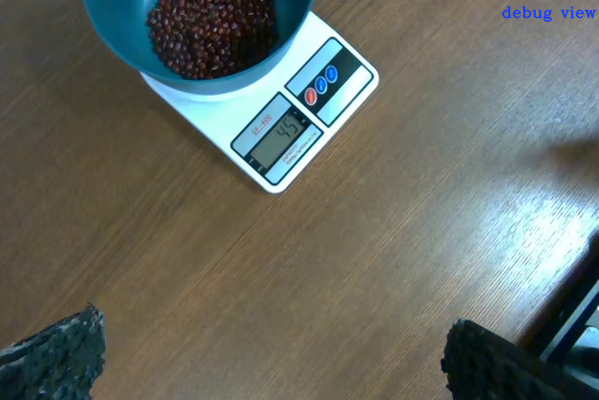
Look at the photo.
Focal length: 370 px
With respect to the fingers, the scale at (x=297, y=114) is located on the right.
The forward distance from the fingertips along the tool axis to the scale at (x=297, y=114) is 267mm.
